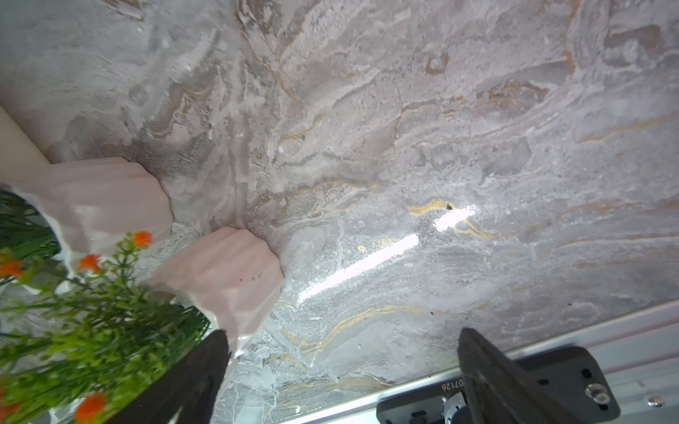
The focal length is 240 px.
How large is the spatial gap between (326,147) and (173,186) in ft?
0.503

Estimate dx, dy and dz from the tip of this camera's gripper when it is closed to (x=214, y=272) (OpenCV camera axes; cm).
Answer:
(-8.9, -0.8, 7.2)

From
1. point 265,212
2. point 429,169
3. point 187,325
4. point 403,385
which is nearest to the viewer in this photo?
point 187,325

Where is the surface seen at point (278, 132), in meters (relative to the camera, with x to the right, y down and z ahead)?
(-0.049, -0.056, 0.189)

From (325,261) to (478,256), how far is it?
0.126 metres

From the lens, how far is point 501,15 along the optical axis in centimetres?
14.2

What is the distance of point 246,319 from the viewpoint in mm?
172

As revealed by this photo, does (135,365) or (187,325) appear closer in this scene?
(135,365)

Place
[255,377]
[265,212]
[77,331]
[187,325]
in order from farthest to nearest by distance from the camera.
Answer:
[255,377] > [265,212] > [187,325] > [77,331]

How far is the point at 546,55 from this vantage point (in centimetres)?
14.3

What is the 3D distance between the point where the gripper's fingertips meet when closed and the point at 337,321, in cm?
15.0

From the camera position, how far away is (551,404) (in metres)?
0.062

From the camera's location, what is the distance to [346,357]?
9.71 inches

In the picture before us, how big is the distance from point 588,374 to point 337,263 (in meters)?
0.211

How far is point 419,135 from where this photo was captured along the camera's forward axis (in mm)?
170

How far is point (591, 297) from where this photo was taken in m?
0.181

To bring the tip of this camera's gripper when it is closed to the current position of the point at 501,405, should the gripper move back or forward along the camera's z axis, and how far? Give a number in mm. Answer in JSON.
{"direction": "back", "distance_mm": 18}

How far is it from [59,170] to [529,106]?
1.084 ft

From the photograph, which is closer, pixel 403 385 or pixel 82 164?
pixel 82 164

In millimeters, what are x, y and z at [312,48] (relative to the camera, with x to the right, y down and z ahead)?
(-19, -104, 166)

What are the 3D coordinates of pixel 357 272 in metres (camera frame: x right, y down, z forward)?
(0.016, 0.054, 0.214)

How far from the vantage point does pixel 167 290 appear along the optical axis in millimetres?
147

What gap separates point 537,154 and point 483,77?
0.060 metres

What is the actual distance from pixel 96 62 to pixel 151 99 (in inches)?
2.15

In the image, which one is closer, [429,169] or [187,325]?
[187,325]

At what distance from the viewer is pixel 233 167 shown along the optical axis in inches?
8.11

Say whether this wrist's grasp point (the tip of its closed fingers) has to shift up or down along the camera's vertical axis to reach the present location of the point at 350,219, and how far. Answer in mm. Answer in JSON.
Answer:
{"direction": "up", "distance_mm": 42}
